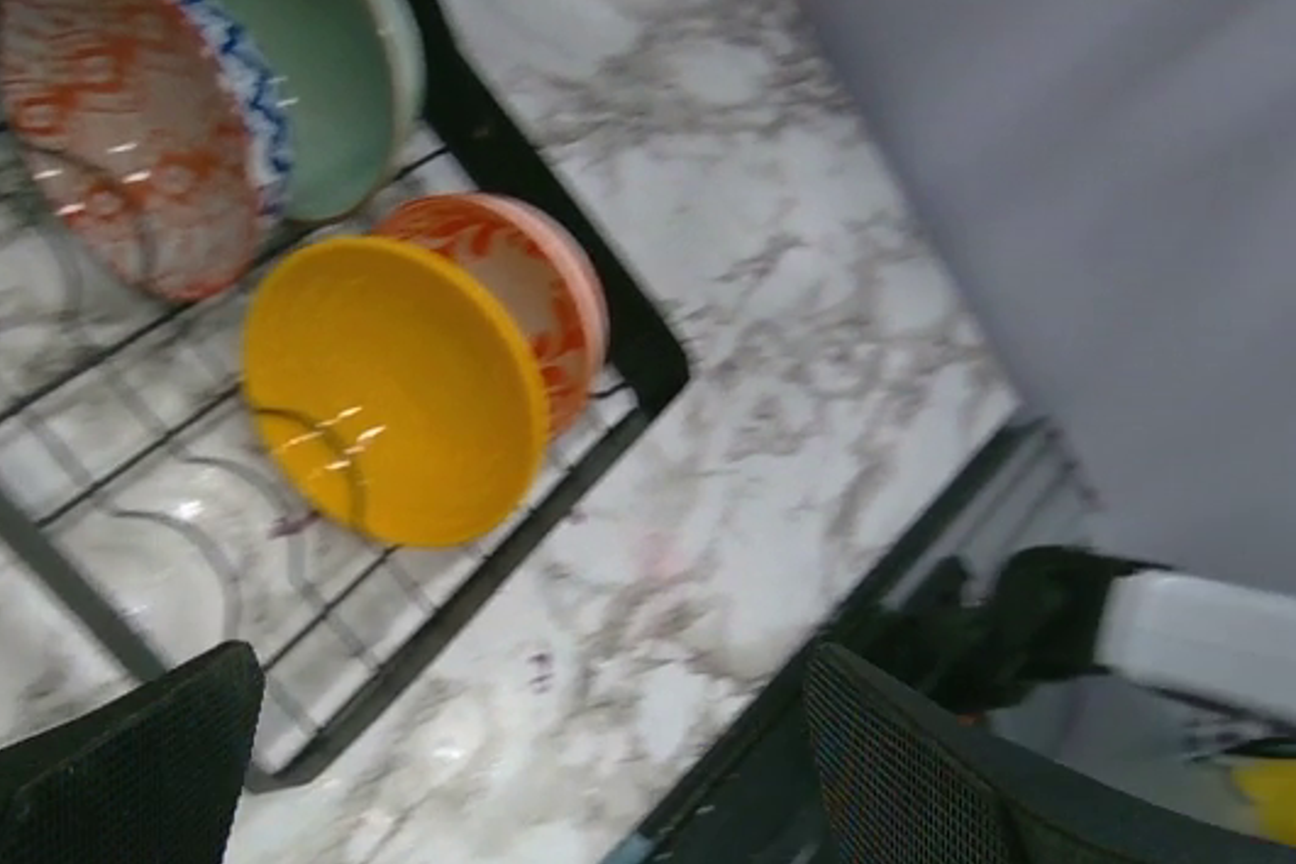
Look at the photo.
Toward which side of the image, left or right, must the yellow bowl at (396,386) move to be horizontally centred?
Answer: right
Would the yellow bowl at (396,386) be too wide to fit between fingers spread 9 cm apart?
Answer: Yes
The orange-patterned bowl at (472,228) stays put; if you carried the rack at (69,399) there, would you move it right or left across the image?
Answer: right
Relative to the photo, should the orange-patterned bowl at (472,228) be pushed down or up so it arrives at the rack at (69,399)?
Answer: down
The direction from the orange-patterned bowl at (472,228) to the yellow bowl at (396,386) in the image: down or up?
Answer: down
